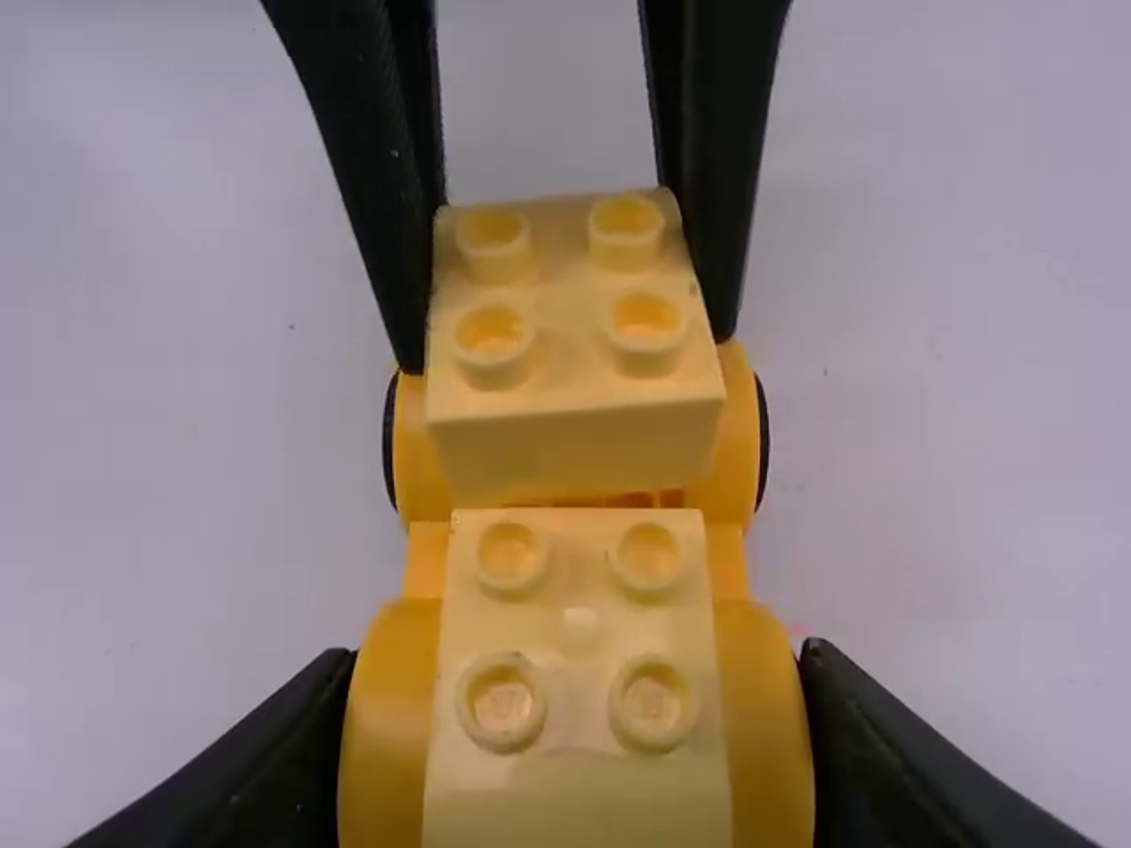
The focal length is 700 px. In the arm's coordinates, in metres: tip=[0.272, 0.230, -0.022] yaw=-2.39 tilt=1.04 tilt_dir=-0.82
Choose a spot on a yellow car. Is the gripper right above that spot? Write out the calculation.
Yellow car: pixel (582, 795)
Spot straight below the gripper: (572, 686)
Error right in the image: about 0.001 m
Error up in the image: about -0.016 m
Image right, in the arm's axes = (cos(yaw), sin(yaw)) = (cos(-2.39), sin(-2.39)) = (-0.731, -0.683)
Image up, in the arm's axes = (-sin(yaw), cos(yaw)) = (0.683, -0.731)
Move = error right * image right + error up * image up = 0.001 * (-0.731, -0.683) + (-0.016) * (0.683, -0.731) = (-0.012, 0.011) m
Goal = tip + move = (0.272, 0.230) + (-0.012, 0.011) = (0.260, 0.241) m
Length of the move = sqrt((-0.012)^2 + 0.011^2) = 0.016 m
Lined up (within 0.02 m)? 0.016 < 0.02, so yes
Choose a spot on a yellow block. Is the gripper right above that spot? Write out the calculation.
Yellow block: pixel (575, 426)
Spot straight below the gripper: (572, 686)
Error right in the image: about 0.000 m
Error up in the image: about 0.021 m
Image right, in the arm's axes = (cos(yaw), sin(yaw)) = (cos(-2.39), sin(-2.39)) = (-0.731, -0.683)
Image up, in the arm's axes = (-sin(yaw), cos(yaw)) = (0.683, -0.731)
Move = error right * image right + error up * image up = 0.000 * (-0.731, -0.683) + 0.021 * (0.683, -0.731) = (0.014, -0.015) m
Goal = tip + move = (0.272, 0.230) + (0.014, -0.015) = (0.286, 0.215) m
Length of the move = sqrt(0.014^2 + (-0.015)^2) = 0.021 m
Lined up (within 0.02 m)? 0.021 >= 0.02, so no
